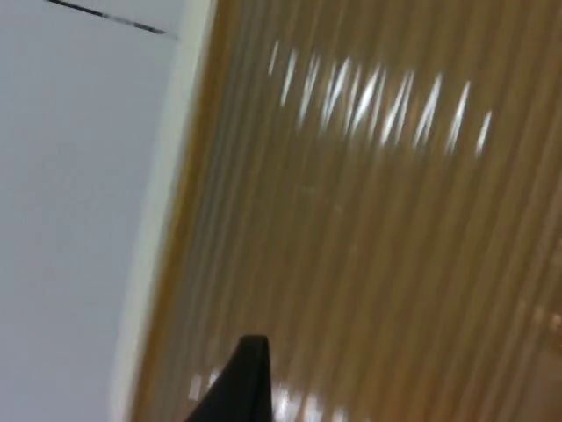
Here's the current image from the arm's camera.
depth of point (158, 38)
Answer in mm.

~426 mm

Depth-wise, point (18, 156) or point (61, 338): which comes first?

point (18, 156)

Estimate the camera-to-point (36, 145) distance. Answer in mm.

~406 mm

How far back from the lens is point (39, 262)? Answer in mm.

~438 mm

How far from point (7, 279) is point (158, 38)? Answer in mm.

~224 mm

